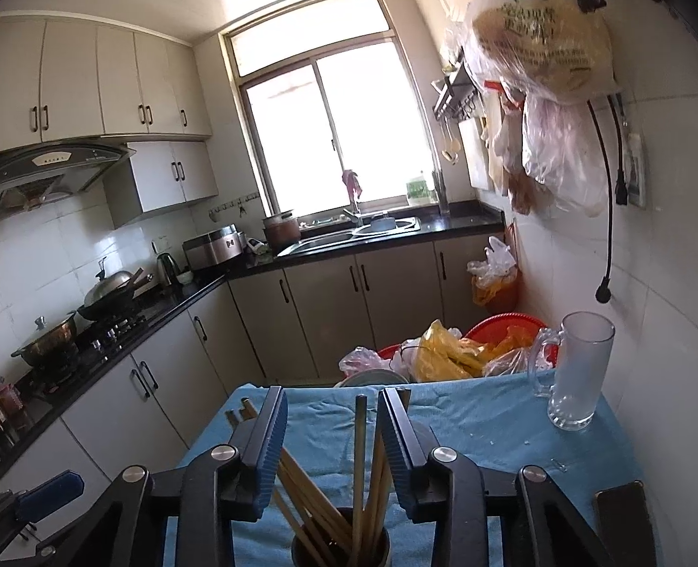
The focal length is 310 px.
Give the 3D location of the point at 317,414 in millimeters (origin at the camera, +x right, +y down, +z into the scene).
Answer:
(-53, 223, 486)

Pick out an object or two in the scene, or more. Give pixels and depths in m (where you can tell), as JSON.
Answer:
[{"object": "frosted glass mug", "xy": [578, 370]}, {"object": "dark phone", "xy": [628, 534]}, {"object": "holder", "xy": [342, 564], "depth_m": 0.188}, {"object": "chopsticks", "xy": [361, 465]}]

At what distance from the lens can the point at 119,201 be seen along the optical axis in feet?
4.295

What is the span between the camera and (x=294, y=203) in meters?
2.073

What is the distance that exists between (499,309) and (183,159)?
1961 millimetres

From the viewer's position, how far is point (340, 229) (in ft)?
6.224

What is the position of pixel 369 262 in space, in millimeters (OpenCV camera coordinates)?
(95, -96, 1416)

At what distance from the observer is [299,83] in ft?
5.729

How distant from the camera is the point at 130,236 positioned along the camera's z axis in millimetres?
1509

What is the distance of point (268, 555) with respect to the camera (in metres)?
0.241

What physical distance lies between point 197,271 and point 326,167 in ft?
3.482

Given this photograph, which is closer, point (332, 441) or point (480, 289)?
point (332, 441)

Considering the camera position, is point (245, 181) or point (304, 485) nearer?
point (304, 485)

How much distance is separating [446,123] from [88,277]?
210.6cm

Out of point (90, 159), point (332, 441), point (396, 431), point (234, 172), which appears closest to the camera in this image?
point (396, 431)

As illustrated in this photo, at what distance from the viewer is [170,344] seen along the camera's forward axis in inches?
44.09

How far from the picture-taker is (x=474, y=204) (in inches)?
65.14

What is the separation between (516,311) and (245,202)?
179.1cm
